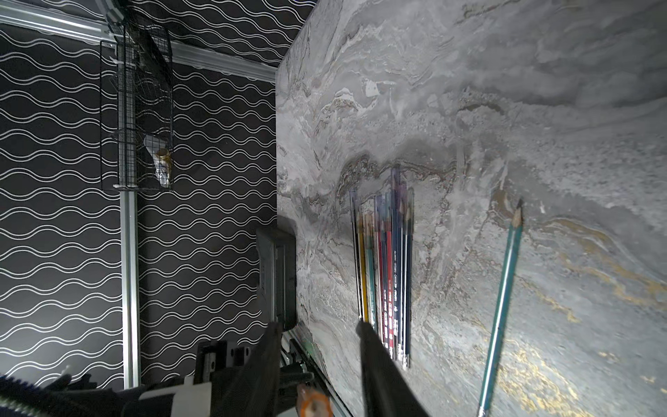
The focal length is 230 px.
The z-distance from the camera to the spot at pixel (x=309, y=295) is 538 millimeters.
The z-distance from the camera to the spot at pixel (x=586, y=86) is 148 millimeters.
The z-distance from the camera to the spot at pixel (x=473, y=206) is 211 millimeters.
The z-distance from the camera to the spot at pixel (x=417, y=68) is 262 millimeters.
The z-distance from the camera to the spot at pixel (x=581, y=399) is 153 millimeters.
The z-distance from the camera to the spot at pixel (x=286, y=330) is 592 millimeters.
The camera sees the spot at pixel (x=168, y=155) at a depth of 548 millimeters.
